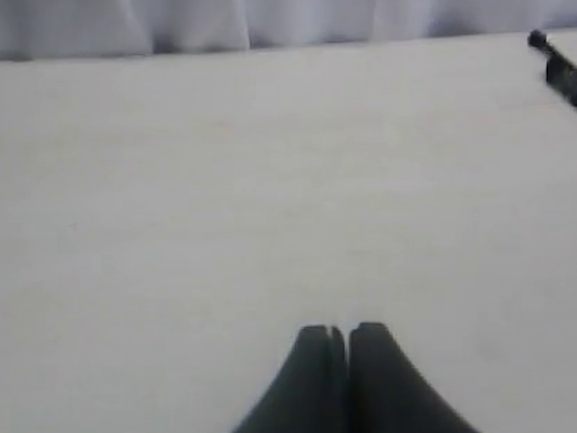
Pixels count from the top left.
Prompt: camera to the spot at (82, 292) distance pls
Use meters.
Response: about 0.48 meters

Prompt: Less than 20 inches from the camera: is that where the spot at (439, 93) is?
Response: no

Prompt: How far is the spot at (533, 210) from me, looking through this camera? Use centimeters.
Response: about 52 centimeters

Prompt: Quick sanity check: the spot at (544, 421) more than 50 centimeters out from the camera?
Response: no

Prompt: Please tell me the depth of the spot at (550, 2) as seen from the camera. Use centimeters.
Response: about 70 centimeters

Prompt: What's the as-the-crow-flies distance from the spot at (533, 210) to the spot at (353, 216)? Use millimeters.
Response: about 142 millimeters

